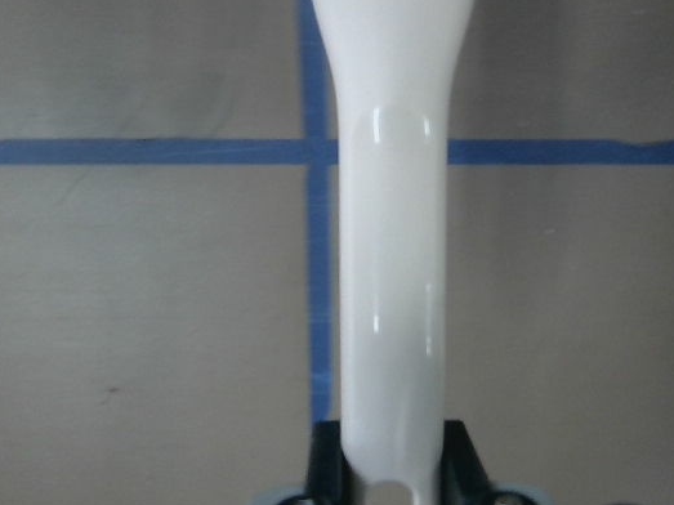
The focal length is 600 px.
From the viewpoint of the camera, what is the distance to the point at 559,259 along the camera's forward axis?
9.81 inches

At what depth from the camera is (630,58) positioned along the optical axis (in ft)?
0.711

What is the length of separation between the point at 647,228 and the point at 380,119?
0.549ft

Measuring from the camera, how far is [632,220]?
0.243 m

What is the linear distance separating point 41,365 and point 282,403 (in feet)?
0.352

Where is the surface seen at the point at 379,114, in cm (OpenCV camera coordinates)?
(0.9, -3.0, 12.8)

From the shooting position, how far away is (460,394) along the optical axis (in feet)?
0.905

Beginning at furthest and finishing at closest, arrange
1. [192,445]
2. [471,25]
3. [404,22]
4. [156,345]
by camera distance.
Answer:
[192,445]
[156,345]
[471,25]
[404,22]

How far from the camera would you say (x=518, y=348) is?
26.6 cm

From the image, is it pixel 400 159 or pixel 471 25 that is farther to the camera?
pixel 471 25

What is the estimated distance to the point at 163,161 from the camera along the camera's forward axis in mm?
230

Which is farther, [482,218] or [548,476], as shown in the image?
[548,476]

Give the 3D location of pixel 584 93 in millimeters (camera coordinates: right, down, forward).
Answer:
(93, -60, 222)

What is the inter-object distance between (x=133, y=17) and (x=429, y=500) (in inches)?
7.19

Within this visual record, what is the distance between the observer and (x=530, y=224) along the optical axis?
243 millimetres

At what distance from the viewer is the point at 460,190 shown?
9.29 inches

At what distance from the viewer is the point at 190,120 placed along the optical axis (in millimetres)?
224

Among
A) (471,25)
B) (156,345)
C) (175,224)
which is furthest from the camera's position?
(156,345)

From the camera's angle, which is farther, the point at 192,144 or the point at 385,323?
the point at 192,144

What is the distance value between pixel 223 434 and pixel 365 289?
0.580ft

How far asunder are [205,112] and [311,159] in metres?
0.043

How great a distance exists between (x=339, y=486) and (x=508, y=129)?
15.4cm

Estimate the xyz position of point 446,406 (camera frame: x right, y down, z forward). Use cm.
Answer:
(5.1, 7.2, 27.9)
